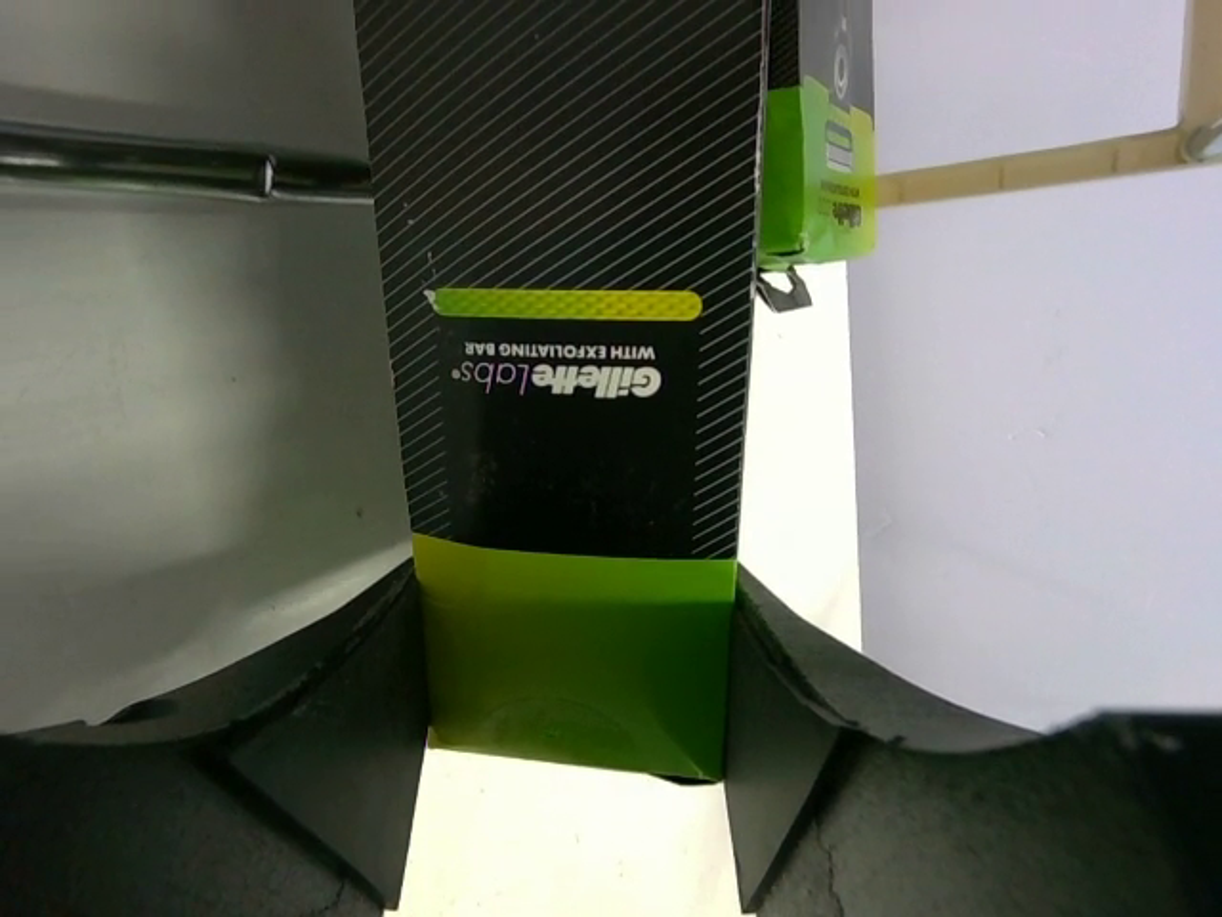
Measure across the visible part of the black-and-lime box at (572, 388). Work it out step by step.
True size ≈ 5.1 cm
Endpoints: (396, 388), (745, 388)
Size in the image = 745 − 396 = 349 px
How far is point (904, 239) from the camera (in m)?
0.621
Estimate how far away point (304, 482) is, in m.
0.169
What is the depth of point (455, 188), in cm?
10.1
